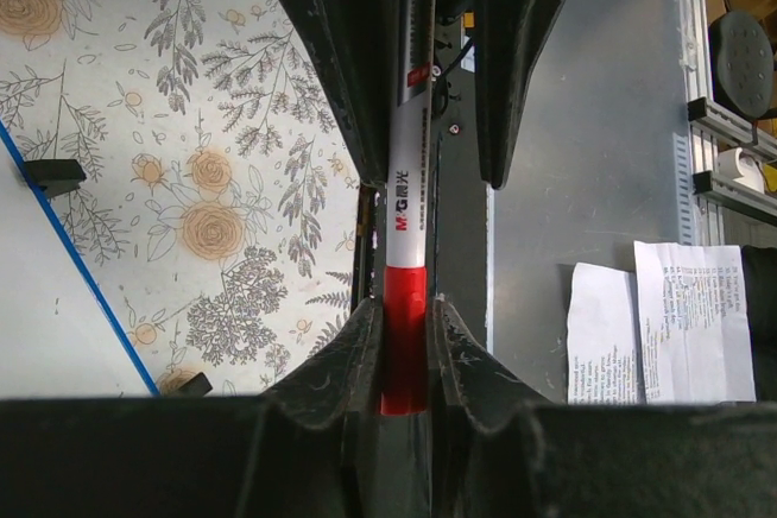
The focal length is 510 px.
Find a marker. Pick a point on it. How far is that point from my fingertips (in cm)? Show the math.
Where the fingertips would meet: pixel (410, 312), depth ≈ 14.9 cm
Marker: pixel (403, 393), depth ≈ 12.8 cm
Forward = object depth − fingertip depth = 12.8 − 14.9 = -2.1 cm
Right of the fingertips ≈ -0.2 cm
Down from the fingertips ≈ 1.8 cm
Total distance = √(forward² + right² + down²) = √((-2.1)² + (-0.2)² + 1.8²) = 2.8 cm
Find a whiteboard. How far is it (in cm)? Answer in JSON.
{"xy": [18, 336], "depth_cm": 22.5}
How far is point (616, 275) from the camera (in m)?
0.574
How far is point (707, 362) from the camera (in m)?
0.657
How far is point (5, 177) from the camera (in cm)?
25.6
